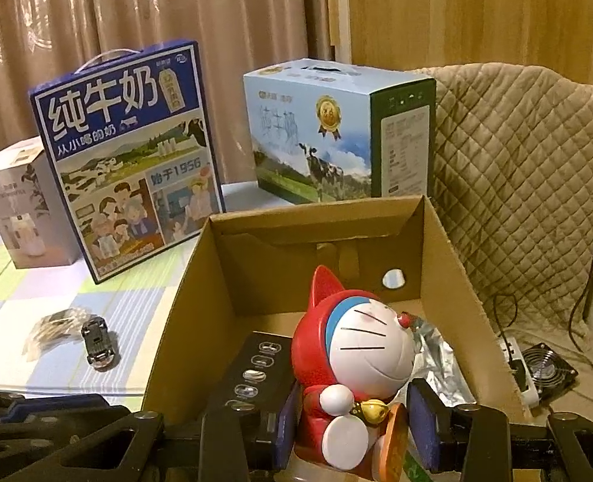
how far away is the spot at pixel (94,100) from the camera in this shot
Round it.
Depth: 19 in.

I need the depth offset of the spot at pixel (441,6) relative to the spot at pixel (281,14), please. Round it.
Depth difference is -28 in.

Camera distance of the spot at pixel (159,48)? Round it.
Approximately 20 in.

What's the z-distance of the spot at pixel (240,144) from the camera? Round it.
About 63 in from the camera.

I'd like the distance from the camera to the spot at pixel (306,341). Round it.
5 in from the camera.

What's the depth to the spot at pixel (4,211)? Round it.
23 in from the camera.

